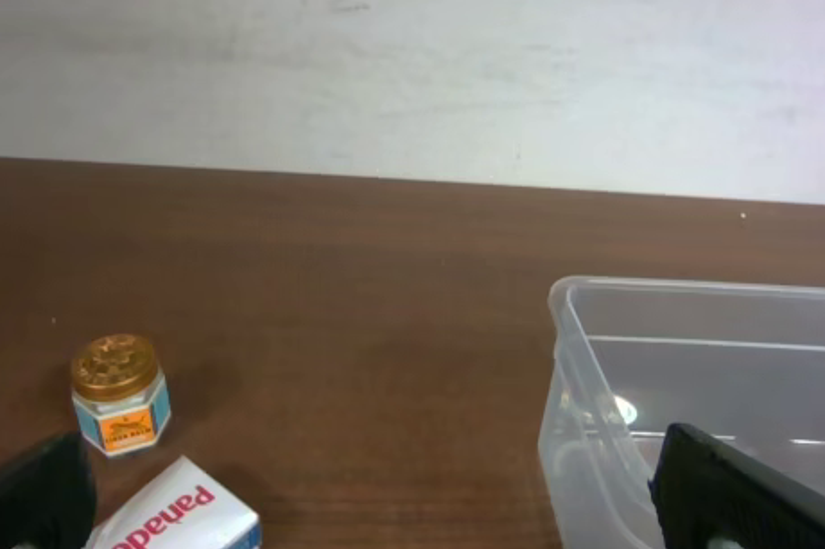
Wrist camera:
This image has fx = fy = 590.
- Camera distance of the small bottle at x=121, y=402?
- 27.2 cm
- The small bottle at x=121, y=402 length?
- 5.8 cm
